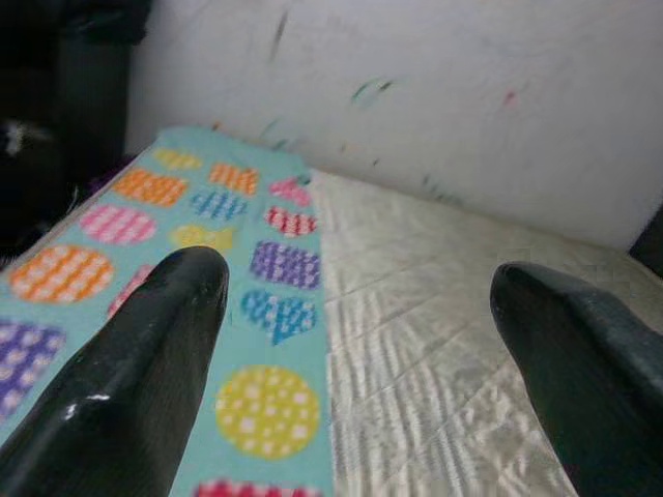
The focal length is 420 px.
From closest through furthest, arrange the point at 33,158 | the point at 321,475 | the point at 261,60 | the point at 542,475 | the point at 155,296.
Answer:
the point at 155,296 < the point at 321,475 < the point at 542,475 < the point at 33,158 < the point at 261,60

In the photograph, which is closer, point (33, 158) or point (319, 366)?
point (319, 366)

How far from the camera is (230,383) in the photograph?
0.532 m

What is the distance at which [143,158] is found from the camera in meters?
0.975

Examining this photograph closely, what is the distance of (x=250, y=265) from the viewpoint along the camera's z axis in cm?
76.3

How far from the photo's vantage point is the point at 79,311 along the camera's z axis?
55.8cm

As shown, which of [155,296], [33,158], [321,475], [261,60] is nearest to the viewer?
[155,296]

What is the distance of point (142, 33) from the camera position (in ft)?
3.234

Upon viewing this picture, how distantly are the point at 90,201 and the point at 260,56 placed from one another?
2.197ft

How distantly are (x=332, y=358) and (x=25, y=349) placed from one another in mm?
385

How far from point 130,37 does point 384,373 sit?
90.4 cm

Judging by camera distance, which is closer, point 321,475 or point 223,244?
point 321,475

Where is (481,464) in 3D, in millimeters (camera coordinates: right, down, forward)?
(187, 281, 542)

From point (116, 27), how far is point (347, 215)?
2.154 ft

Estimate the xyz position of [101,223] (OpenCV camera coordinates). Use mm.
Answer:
(-412, -42, 729)

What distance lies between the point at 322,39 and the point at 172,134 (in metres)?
0.496

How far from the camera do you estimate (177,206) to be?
856mm

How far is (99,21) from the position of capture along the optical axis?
2.766ft

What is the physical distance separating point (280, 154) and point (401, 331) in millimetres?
734

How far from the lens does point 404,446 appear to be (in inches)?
20.90

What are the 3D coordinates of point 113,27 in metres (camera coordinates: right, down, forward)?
(-0.467, -0.460, 0.871)

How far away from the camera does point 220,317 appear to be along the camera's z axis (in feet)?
0.312

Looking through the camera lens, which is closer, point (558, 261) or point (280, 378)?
point (280, 378)
